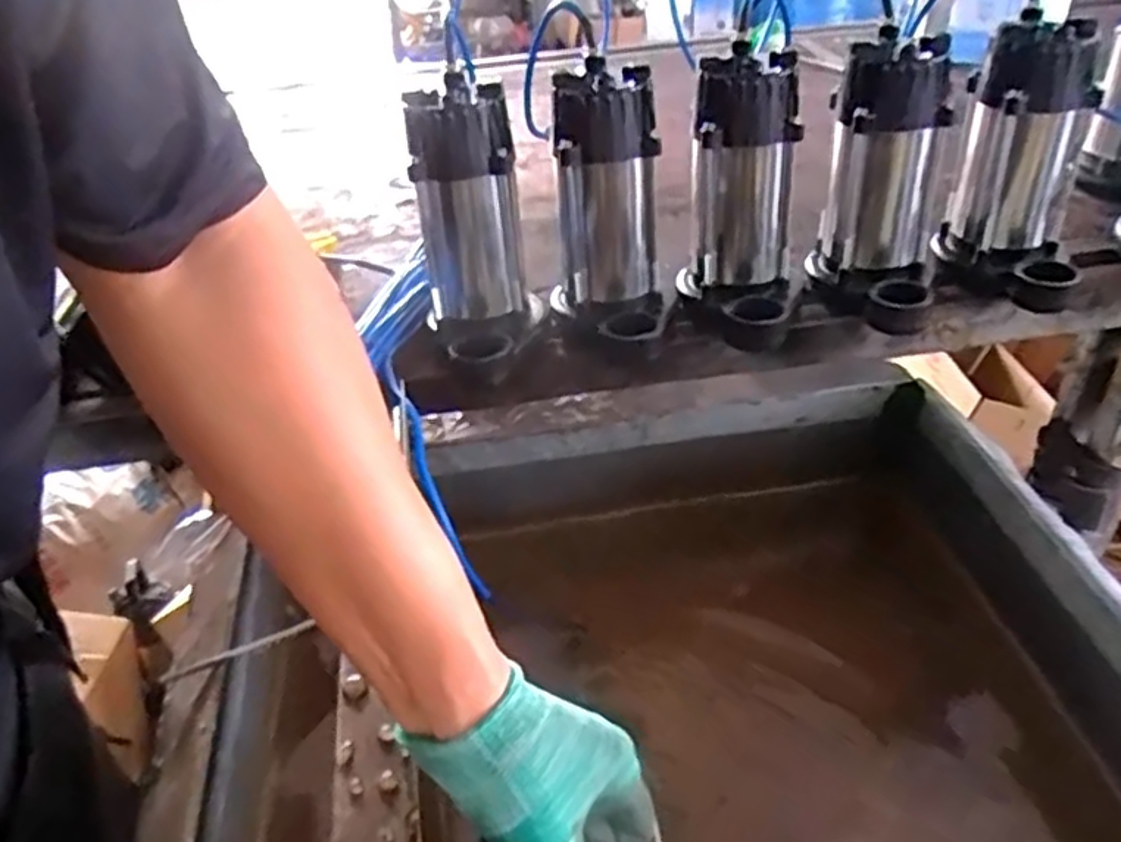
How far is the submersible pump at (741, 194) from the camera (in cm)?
80.7
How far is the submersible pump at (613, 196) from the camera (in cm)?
79.4
